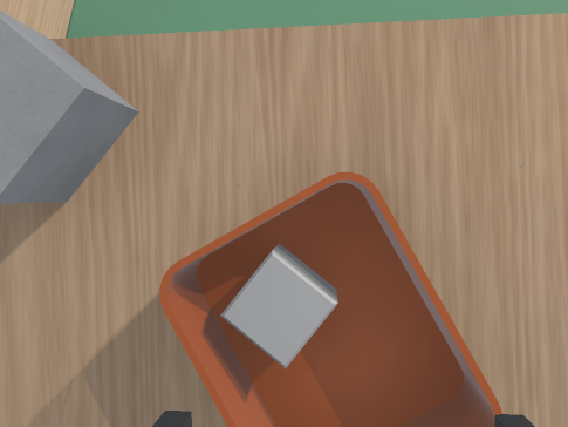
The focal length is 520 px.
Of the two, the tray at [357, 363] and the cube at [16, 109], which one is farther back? The tray.
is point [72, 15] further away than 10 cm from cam Yes.
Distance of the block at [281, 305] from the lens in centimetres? Approx. 21.5 cm.
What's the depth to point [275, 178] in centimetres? Approx. 25.1 cm.
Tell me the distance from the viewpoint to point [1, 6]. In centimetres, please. Approx. 71.5 cm.
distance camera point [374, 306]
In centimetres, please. Approx. 24.6 cm.
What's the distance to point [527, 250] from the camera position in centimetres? Approx. 24.2 cm.
